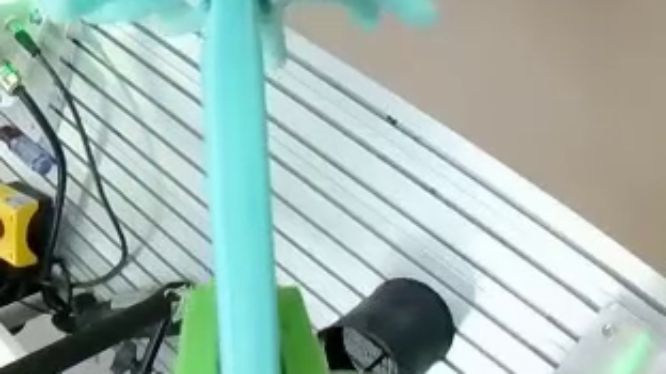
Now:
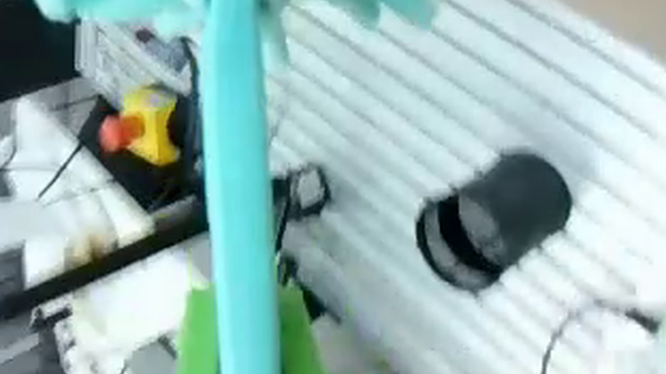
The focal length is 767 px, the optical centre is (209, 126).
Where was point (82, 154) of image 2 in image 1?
out of view
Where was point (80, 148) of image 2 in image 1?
out of view
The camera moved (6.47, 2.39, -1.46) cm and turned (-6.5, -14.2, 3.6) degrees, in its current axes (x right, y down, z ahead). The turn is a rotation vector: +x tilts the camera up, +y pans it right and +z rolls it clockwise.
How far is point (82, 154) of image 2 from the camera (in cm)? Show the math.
Same point in image 1: out of view, so can't triangulate
Depth ≈ 98.6 cm
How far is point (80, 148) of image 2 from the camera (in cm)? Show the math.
Same point in image 1: out of view, so can't triangulate
Depth ≈ 99.3 cm
